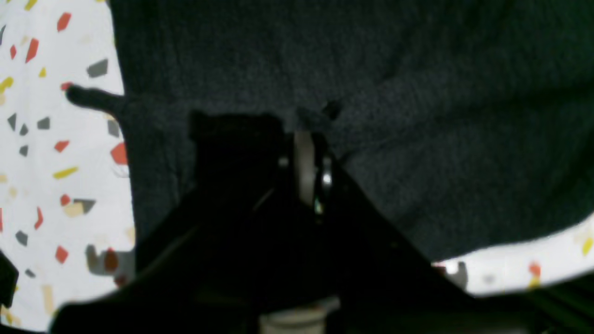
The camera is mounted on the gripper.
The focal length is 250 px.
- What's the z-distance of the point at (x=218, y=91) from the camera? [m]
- 0.148 m
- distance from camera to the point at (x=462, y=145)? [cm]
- 14.0 cm
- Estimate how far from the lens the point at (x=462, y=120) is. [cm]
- 14.0 cm
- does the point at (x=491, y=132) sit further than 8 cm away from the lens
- yes
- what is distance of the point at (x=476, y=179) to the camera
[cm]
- 14.2 cm
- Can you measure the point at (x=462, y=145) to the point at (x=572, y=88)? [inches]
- 2.7 in
